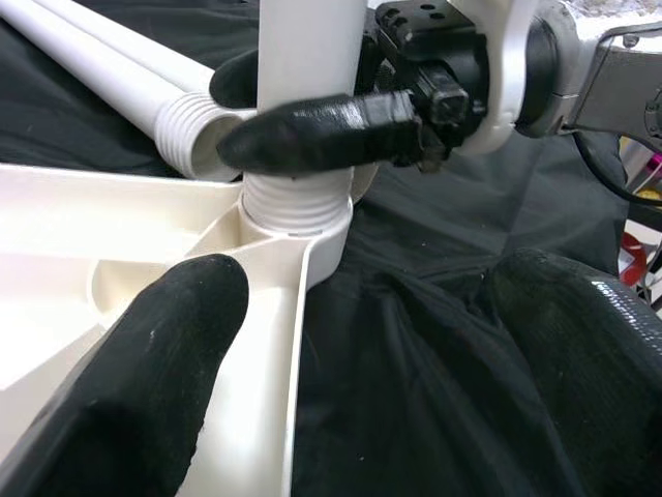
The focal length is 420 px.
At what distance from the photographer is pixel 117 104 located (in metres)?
0.24

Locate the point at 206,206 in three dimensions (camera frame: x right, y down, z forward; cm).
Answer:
(-6.0, -1.8, 19.4)

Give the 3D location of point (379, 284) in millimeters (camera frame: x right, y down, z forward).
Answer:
(20, 17, 192)

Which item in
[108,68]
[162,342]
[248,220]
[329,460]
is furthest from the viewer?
[108,68]

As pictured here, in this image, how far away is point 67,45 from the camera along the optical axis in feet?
0.86

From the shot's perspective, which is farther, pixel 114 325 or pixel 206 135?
pixel 206 135

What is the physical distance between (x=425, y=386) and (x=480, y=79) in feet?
0.37

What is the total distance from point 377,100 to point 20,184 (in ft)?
0.51

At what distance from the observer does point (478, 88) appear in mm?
151

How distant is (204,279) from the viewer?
79 millimetres

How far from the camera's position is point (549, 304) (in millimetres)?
76

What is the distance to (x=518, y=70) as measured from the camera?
0.15m

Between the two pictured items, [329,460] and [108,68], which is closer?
[329,460]

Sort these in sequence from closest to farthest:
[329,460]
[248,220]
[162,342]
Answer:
[162,342] → [329,460] → [248,220]

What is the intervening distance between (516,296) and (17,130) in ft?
0.85

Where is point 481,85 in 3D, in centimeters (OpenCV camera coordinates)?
(5.2, -5.8, 15.1)

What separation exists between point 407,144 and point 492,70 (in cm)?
4.1

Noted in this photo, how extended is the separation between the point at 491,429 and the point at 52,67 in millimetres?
327

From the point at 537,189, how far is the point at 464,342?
0.15 metres

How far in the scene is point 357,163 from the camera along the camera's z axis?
14.8 centimetres

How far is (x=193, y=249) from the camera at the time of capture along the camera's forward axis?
16.2cm

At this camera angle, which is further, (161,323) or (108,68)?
(108,68)

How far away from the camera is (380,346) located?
6.60 inches
